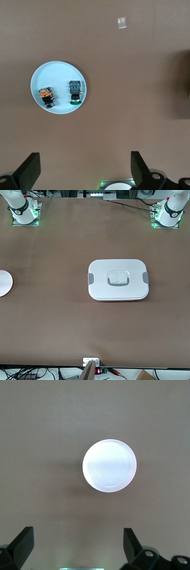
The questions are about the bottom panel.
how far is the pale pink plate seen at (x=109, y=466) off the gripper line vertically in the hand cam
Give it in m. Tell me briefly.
0.049 metres up relative to the gripper axis.

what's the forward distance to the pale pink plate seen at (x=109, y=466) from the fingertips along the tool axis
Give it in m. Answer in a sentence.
It's 0.386 metres.

